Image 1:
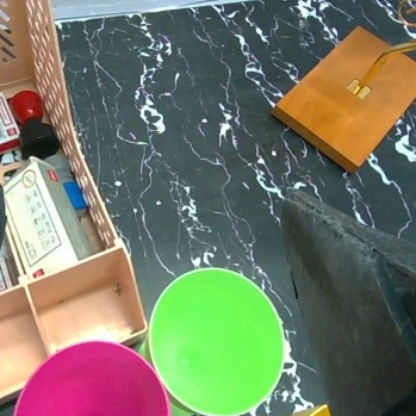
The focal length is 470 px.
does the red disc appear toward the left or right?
Left.
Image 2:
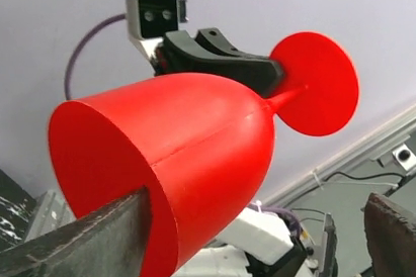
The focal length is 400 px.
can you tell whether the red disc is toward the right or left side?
Right.
